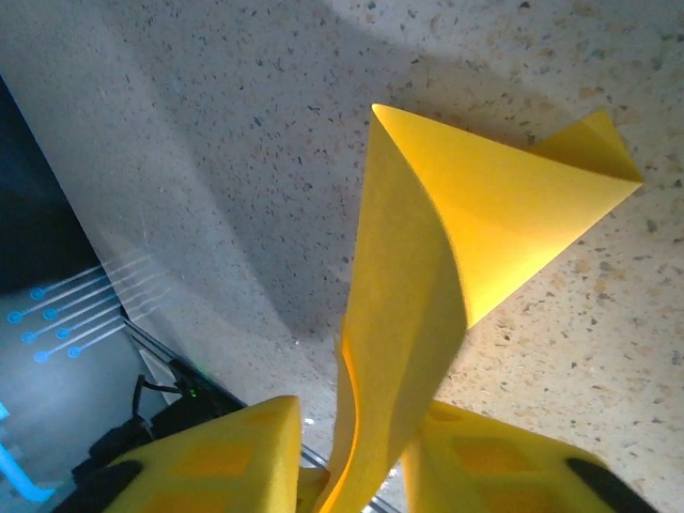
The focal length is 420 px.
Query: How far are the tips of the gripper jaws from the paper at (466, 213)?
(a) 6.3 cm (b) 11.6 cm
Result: a
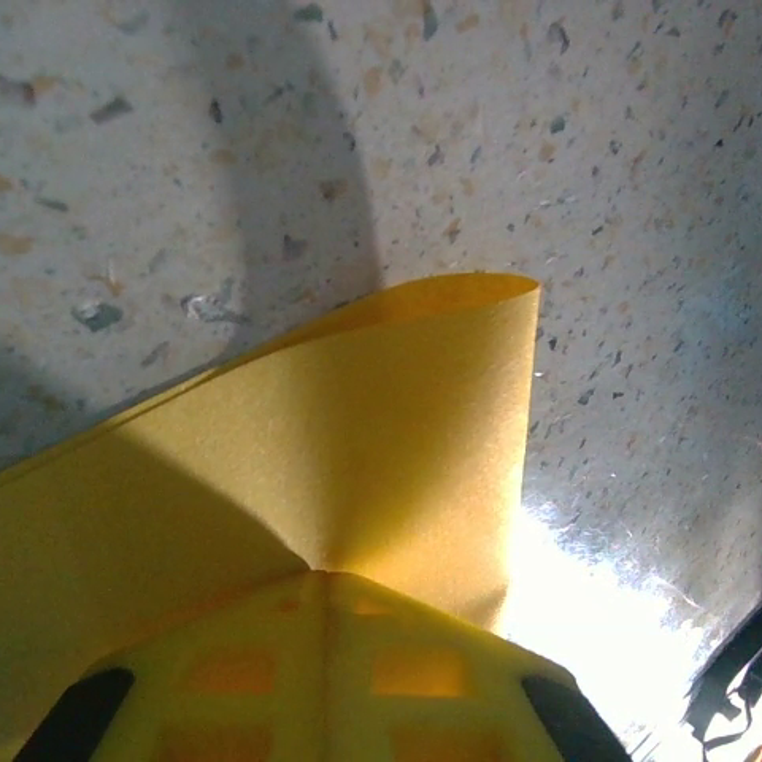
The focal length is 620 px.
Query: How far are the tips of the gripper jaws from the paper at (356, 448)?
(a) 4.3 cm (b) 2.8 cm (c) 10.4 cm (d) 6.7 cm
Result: b
